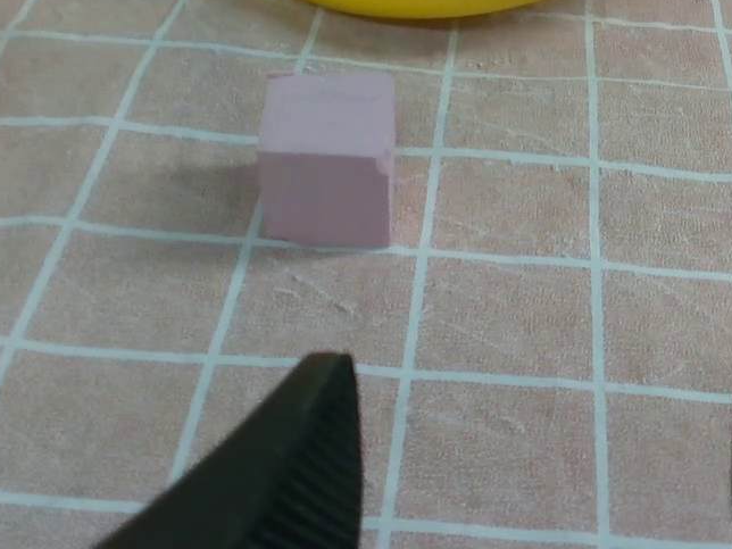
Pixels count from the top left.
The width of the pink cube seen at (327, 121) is 1.4 inches.
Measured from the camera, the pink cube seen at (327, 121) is 10.7 inches away.
